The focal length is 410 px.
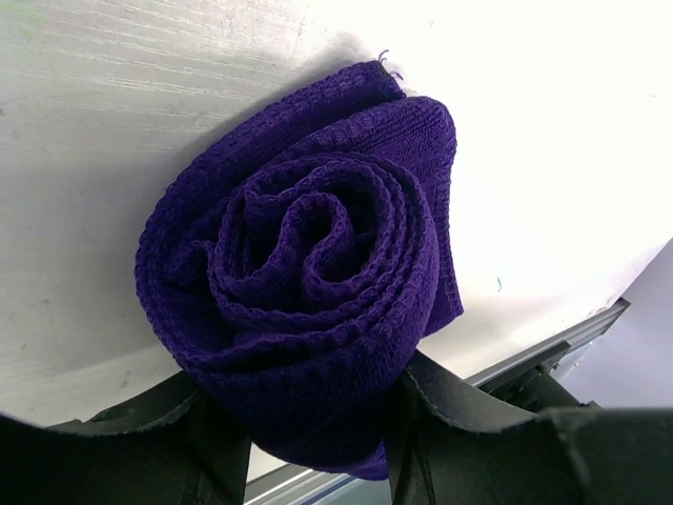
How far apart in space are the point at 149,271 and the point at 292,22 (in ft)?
0.223

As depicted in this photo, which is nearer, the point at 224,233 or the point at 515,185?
the point at 224,233

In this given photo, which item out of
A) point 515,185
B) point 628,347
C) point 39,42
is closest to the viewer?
point 39,42

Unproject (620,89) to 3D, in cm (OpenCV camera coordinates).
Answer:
(14.3, -8.6, 20.9)

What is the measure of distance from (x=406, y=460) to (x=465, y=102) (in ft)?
0.401

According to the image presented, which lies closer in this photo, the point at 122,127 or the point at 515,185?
the point at 122,127

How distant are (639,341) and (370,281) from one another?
76.8cm

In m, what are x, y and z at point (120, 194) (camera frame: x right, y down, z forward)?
(-0.054, -0.015, 0.099)

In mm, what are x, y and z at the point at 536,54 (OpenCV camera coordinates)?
(73, -77, 154)

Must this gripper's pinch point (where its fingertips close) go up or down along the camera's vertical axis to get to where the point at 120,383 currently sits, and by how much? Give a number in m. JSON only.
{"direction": "down", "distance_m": 0.019}

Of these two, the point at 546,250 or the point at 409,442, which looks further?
the point at 546,250

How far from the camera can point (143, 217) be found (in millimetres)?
106

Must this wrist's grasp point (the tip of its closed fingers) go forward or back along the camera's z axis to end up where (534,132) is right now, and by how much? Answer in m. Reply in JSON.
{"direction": "forward", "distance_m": 0.039}

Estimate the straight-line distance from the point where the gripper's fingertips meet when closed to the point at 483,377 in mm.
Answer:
328

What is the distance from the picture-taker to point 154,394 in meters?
0.083

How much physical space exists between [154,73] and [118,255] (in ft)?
0.160

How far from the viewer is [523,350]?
18.12 inches

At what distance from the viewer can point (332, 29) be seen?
104 millimetres

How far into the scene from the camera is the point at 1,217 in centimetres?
8.8

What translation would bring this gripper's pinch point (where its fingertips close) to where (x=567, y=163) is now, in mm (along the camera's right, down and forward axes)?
(133, -76, 79)

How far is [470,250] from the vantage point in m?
0.226

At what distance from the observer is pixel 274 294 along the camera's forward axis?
8.9 centimetres

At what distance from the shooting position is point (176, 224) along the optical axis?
10.0cm

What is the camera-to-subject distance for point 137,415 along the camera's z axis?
6.9 cm

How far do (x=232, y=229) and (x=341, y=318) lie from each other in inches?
1.35

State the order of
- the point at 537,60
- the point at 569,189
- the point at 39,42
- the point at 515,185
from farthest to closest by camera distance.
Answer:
the point at 569,189
the point at 515,185
the point at 537,60
the point at 39,42
